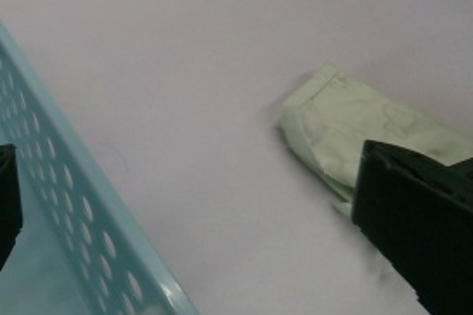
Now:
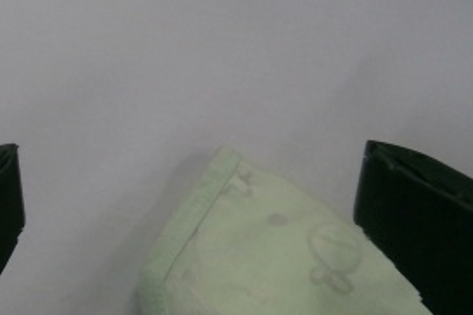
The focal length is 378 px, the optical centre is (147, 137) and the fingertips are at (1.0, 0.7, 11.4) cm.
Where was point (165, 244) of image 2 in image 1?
[296, 97]
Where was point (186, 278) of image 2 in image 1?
[310, 110]
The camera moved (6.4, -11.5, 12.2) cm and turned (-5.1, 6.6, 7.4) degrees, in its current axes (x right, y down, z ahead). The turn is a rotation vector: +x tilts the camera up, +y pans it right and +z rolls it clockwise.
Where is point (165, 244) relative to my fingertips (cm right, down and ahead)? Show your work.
Match in image 1: (296, 97)
Lens distortion: small
Without the rotation = (296, 97) rotated by (5.1, -6.6, -7.4) degrees = (241, 49)
Disparity in y = 49 - 244 = -195 px
Pixels from centre = 49 - 137 = -88 px
Depth = (focal length * move down - pixels from centre * move ahead) / disparity = (378 * (-11.5) - (-88) * 12.2) / (-195) = (-4347 - (-1073.6)) / (-195) = -3273.4 / (-195) = 16.8 cm
Right of the camera = (x - centre x) * depth / focal length = (165 - 147) * 16.8 / 378 = 0.8 cm
Down from the camera = (y - centre y) * depth / focal length = (244 - 137) * 16.8 / 378 = 4.8 cm
Offset = (right, down, depth) - fingertips = (0.8, 4.8, 16.8) - (1.0, 0.7, 11.4) = (-0.2, 4.1, 5.4) cm
Between the fingers? no
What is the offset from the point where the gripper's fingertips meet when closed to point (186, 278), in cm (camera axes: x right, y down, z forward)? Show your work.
Match in image 1: (310, 110)
Lens distortion: small
Without the rotation = (310, 110) rotated by (5.1, -6.6, -7.4) degrees = (256, 60)
Disparity in y = 60 - 278 = -218 px
Pixels from centre = 60 - 137 = -77 px
Depth = (focal length * move down - pixels from centre * move ahead) / disparity = (378 * (-11.5) - (-77) * 12.2) / (-218) = (-4347 - (-939.4)) / (-218) = -3407.6 / (-218) = 15.6 cm
Right of the camera = (x - centre x) * depth / focal length = (186 - 147) * 15.6 / 378 = 1.6 cm
Down from the camera = (y - centre y) * depth / focal length = (278 - 137) * 15.6 / 378 = 5.8 cm
Offset = (right, down, depth) - fingertips = (1.6, 5.8, 15.6) - (1.0, 0.7, 11.4) = (0.6, 5.1, 4.2) cm
Between the fingers? no
